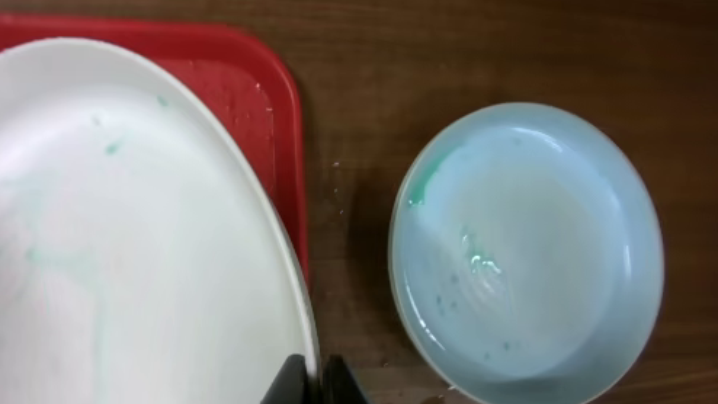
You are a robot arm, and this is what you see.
Out of the spot at pixel (637, 111) and the spot at pixel (420, 98), closest to the camera is the spot at pixel (420, 98).
The spot at pixel (237, 63) is at a depth of 270 millimeters.
Measured from the camera, the spot at pixel (387, 364) is 280 millimeters away.
